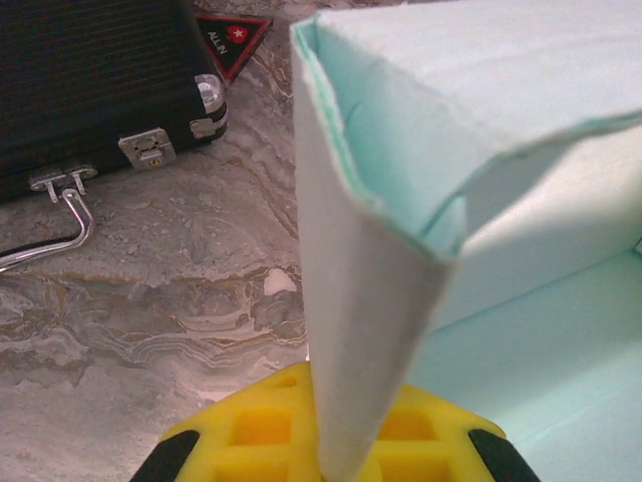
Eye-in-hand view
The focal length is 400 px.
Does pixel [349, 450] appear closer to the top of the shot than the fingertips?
No.
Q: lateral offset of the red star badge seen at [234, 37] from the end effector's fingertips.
Left by 7.3 centimetres.
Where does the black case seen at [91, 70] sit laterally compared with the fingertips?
Left by 12.8 centimetres.
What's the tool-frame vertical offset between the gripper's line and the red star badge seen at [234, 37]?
Up by 8.3 centimetres.
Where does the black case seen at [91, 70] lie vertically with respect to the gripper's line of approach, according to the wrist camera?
Up by 6.4 centimetres.
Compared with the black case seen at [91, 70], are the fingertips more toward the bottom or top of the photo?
Bottom.
